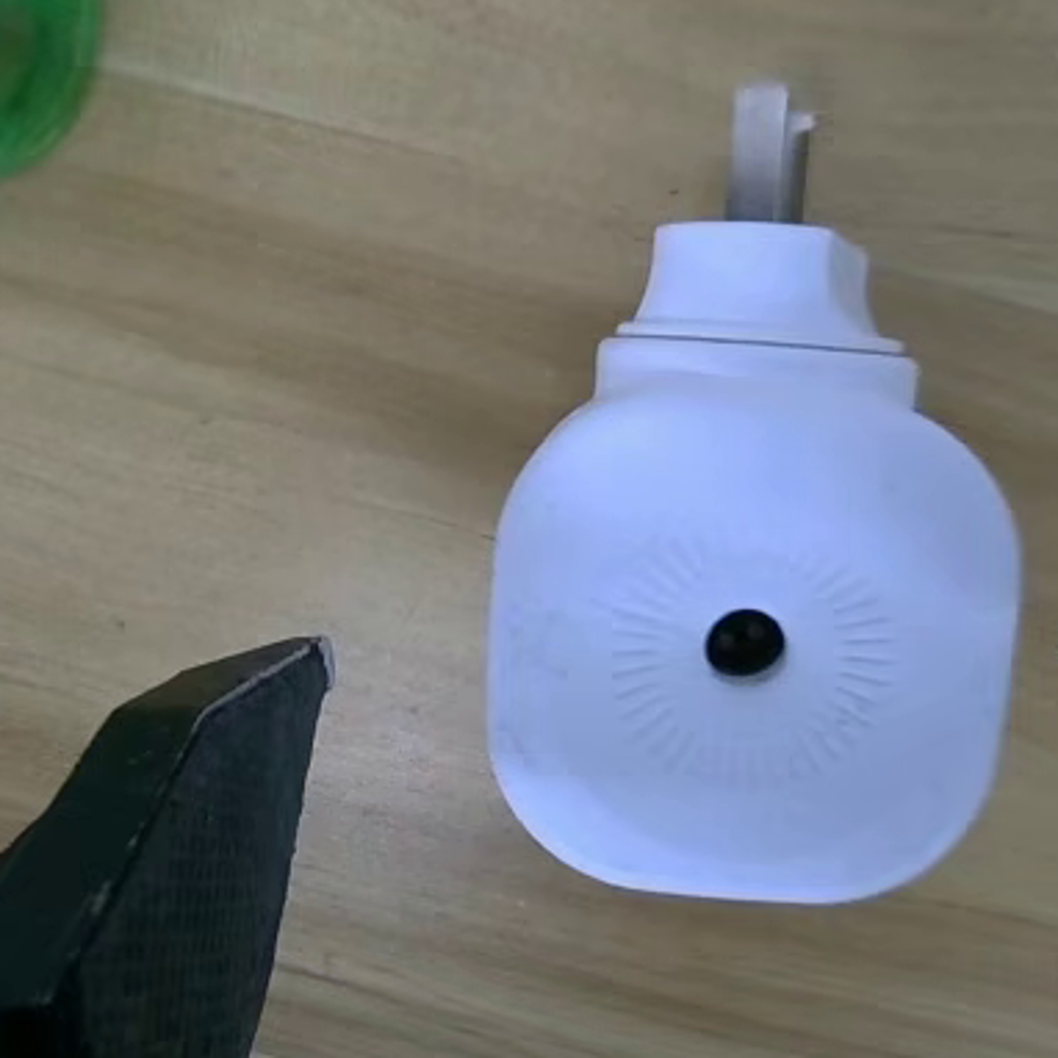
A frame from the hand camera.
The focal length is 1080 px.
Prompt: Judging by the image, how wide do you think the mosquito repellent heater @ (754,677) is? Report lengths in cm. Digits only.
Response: 4.9

